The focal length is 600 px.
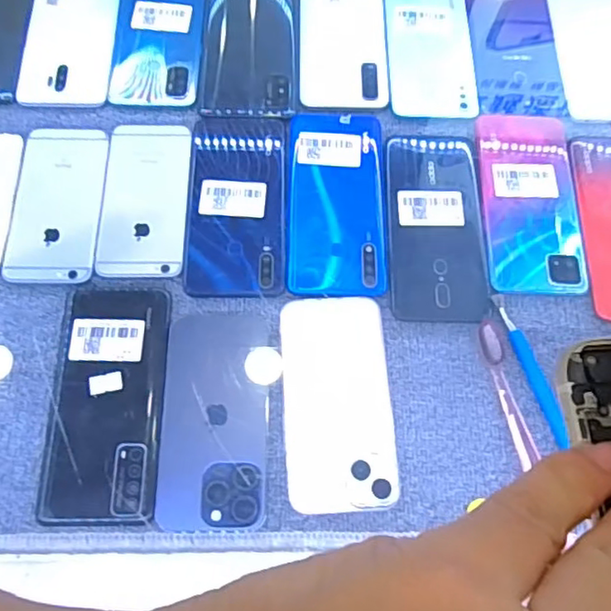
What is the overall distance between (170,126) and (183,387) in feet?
0.73

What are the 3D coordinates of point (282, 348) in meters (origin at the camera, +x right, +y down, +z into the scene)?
(-0.016, 0.031, 0.425)

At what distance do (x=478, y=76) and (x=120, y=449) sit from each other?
0.42 metres

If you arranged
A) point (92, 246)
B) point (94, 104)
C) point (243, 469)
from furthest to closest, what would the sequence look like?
point (94, 104)
point (92, 246)
point (243, 469)

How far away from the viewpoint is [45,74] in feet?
1.64

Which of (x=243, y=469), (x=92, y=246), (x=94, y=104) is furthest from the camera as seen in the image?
(x=94, y=104)

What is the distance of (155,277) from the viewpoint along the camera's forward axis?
0.45 metres

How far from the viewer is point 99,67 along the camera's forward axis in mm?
507

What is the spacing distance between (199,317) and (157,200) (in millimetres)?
101

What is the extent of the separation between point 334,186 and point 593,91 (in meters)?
0.24

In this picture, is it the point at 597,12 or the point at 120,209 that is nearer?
the point at 120,209

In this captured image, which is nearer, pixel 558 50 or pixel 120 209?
pixel 120 209

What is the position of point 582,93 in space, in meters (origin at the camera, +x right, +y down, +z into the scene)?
(0.237, -0.182, 0.512)

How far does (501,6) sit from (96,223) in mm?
407

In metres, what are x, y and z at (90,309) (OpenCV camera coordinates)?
(-0.158, 0.003, 0.437)

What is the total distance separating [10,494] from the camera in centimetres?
39.1

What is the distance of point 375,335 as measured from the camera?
42.8 centimetres

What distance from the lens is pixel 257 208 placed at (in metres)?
0.46

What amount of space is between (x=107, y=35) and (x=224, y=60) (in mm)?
106

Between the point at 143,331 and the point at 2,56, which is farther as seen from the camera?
the point at 2,56

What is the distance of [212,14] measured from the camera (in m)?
0.53

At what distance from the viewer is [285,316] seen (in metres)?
0.43

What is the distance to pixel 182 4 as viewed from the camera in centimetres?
53.4
